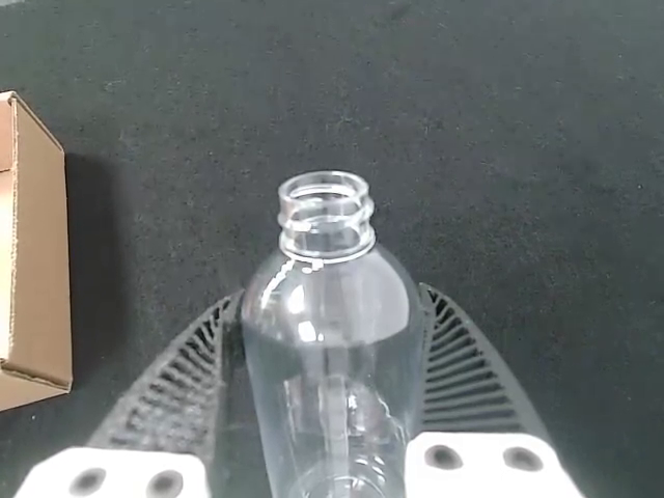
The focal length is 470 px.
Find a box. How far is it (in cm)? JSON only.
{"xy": [31, 259], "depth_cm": 22.0}
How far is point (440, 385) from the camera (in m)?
0.10
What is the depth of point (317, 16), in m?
0.34
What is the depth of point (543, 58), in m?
0.30
